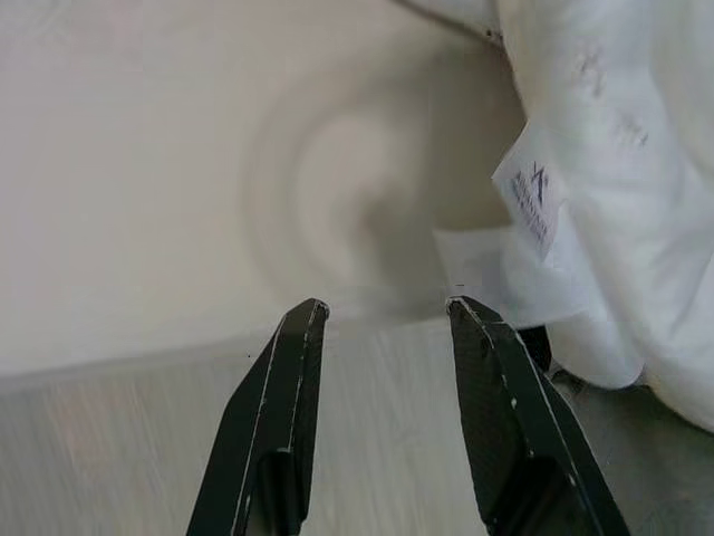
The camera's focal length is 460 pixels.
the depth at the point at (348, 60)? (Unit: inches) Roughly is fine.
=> The camera is 10 inches from the point at (348, 60).
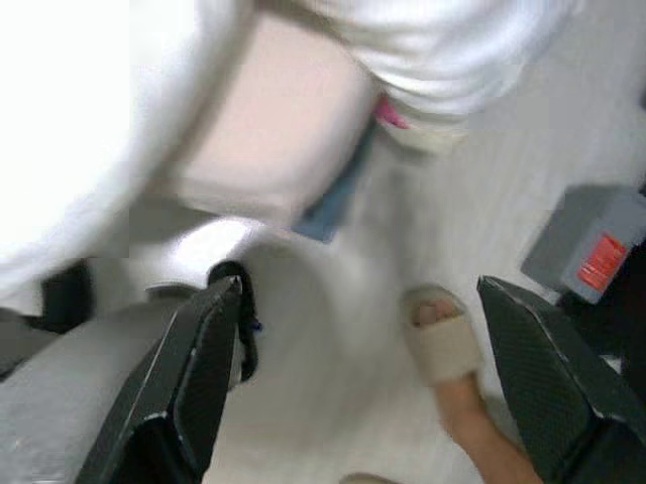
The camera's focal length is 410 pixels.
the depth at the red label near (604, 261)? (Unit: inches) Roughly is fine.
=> The camera is 25 inches from the red label near (604, 261).
